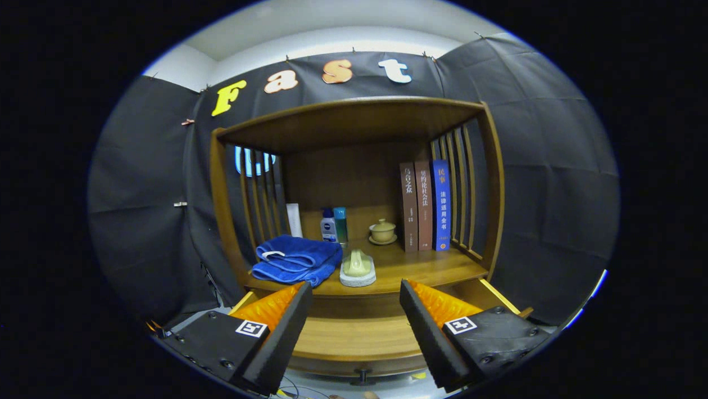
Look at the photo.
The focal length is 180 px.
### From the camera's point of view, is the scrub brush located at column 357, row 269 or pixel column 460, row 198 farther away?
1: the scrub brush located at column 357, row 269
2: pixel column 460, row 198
2: pixel column 460, row 198

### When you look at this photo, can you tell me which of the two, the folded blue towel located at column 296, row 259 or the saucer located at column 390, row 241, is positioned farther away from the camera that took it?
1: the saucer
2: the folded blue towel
1: the saucer

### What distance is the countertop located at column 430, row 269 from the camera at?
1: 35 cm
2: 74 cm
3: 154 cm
1: 35 cm

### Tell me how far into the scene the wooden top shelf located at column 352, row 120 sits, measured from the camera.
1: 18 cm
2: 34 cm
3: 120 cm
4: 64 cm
2: 34 cm

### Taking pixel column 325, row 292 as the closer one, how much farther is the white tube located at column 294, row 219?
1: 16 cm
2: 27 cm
2: 27 cm

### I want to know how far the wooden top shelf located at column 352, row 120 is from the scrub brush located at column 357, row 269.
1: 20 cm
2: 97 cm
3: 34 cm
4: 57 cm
3: 34 cm

